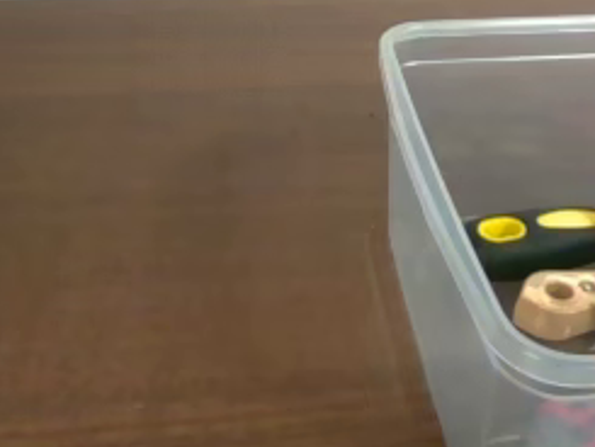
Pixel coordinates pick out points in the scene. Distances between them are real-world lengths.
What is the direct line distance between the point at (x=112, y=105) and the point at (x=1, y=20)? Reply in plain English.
The distance is about 16.0 cm.
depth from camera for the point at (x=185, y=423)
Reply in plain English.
The camera is 29.0 cm from the point at (x=185, y=423).
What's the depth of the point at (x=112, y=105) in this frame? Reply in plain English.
I'd say 46.7 cm.
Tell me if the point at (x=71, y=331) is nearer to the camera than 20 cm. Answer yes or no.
no
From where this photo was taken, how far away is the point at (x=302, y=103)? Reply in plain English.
46.8 cm from the camera.
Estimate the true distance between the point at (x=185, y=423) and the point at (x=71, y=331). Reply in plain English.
~7.0 cm
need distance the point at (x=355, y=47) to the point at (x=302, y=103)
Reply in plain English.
Approximately 8.1 cm.
